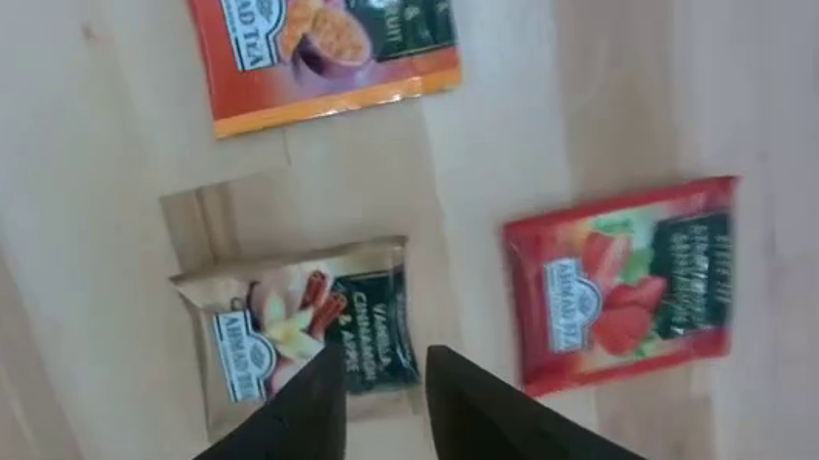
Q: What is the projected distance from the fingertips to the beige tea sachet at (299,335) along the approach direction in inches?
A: 2.2 inches
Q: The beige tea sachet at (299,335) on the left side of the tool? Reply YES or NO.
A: YES
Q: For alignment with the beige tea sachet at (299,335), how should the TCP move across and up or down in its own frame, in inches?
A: 1.0 inches left, 0.9 inches down
